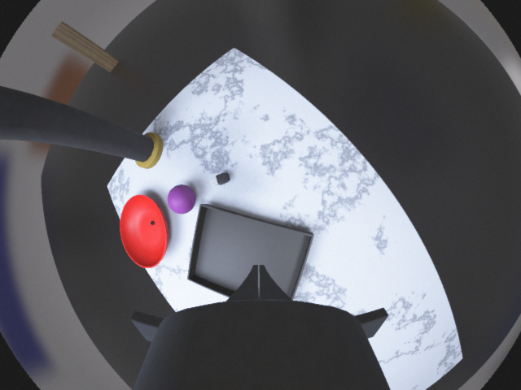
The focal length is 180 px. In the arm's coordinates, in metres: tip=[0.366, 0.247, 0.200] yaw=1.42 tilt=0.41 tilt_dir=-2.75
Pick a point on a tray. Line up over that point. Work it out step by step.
Tray: at (243, 248)
Spot straight below the gripper: (282, 229)
Gap right in the image ≈ -0.074 m
Gap up in the image ≈ -0.041 m
Image right, in the arm's axes = (cos(yaw), sin(yaw)) = (cos(1.42), sin(1.42)) = (0.150, 0.989)
Image up, in the arm's axes = (-sin(yaw), cos(yaw)) = (-0.989, 0.150)
Move = gap right × image right + gap up × image up = -0.074 × (0.150, 0.989) + (-0.041) × (-0.989, 0.150) = (0.029, -0.079) m
Target = tip + move = (0.366, 0.247) + (0.029, -0.079) = (0.395, 0.168) m
Length of the move = √(0.029² + (-0.079)²) = 0.084 m
Lined up to begin with (within 0.02 m)? 0.084 ≥ 0.02, so no
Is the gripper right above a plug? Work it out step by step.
Plug: at (221, 179)
Spot straight below the gripper: (282, 229)
Gap right in the image ≈ -0.112 m
Gap up in the image ≈ 0.086 m
Image right, in the arm's axes = (cos(yaw), sin(yaw)) = (cos(1.42), sin(1.42)) = (0.150, 0.989)
Image up, in the arm's axes = (-sin(yaw), cos(yaw)) = (-0.989, 0.150)
Move = gap right × image right + gap up × image up = -0.112 × (0.150, 0.989) + 0.086 × (-0.989, 0.150) = (-0.102, -0.098) m
Target = tip + move = (0.366, 0.247) + (-0.102, -0.098) = (0.264, 0.149) m
Length of the move = √((-0.102)² + (-0.098)²) = 0.141 m
Lined up (within 0.02 m)? 0.141 ≥ 0.02, so no
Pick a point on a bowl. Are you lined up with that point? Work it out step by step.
Bowl: at (142, 232)
Spot straight below the gripper: (282, 229)
Gap right in the image ≈ -0.335 m
Gap up in the image ≈ -0.030 m
Image right, in the arm's axes = (cos(yaw), sin(yaw)) = (cos(1.42), sin(1.42)) = (0.150, 0.989)
Image up, in the arm's axes = (-sin(yaw), cos(yaw)) = (-0.989, 0.150)
Move = gap right × image right + gap up × image up = -0.335 × (0.150, 0.989) + (-0.030) × (-0.989, 0.150) = (-0.021, -0.336) m
Target = tip + move = (0.366, 0.247) + (-0.021, -0.336) = (0.345, -0.089) m
Length of the move = √((-0.021)² + (-0.336)²) = 0.337 m
Lined up (within 0.02 m)? 0.337 ≥ 0.02, so no
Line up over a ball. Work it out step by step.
Ball: at (181, 199)
Spot straight below the gripper: (282, 229)
Gap right in the image ≈ -0.172 m
Gap up in the image ≈ 0.050 m
Image right, in the arm's axes = (cos(yaw), sin(yaw)) = (cos(1.42), sin(1.42)) = (0.150, 0.989)
Image up, in the arm's axes = (-sin(yaw), cos(yaw)) = (-0.989, 0.150)
Move = gap right × image right + gap up × image up = -0.172 × (0.150, 0.989) + 0.050 × (-0.989, 0.150) = (-0.075, -0.163) m
Target = tip + move = (0.366, 0.247) + (-0.075, -0.163) = (0.291, 0.084) m
Length of the move = √((-0.075)² + (-0.163)²) = 0.179 m
Lined up to begin with (within 0.02 m)? 0.179 ≥ 0.02, so no
